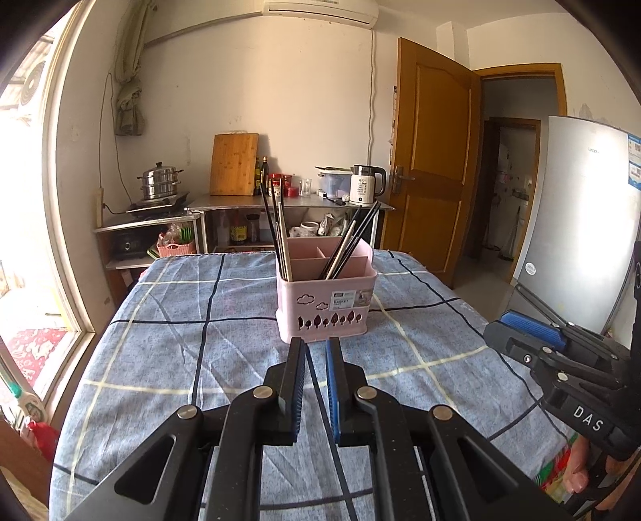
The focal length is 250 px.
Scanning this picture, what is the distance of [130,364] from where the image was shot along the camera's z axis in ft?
0.934

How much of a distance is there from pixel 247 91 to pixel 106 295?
5.474 feet

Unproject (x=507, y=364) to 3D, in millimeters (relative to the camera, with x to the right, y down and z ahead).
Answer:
(337, 149, 322)

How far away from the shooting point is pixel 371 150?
165.3 cm

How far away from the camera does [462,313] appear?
46.6 centimetres

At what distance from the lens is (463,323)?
0.436m

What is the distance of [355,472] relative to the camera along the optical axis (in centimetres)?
19.8

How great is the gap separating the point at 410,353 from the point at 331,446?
20.2 cm

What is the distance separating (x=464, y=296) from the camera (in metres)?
1.971

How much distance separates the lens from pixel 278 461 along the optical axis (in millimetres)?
206

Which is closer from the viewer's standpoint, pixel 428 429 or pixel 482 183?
pixel 428 429

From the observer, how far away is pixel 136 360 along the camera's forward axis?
0.964ft

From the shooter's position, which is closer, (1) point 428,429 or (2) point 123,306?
(1) point 428,429

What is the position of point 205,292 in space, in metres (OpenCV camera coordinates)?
(-0.238, 0.025, 0.485)

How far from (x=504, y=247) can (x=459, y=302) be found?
12.209 ft

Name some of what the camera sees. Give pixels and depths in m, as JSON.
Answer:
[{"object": "pink utensil basket", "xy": [327, 299], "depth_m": 0.361}, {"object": "table", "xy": [168, 353], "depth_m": 0.322}]

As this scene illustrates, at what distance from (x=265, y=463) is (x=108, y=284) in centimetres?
166.0
